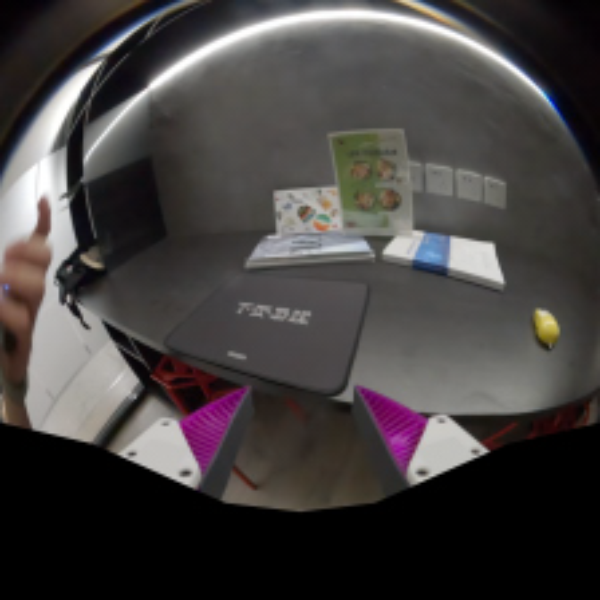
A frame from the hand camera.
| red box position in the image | Red box not found. |
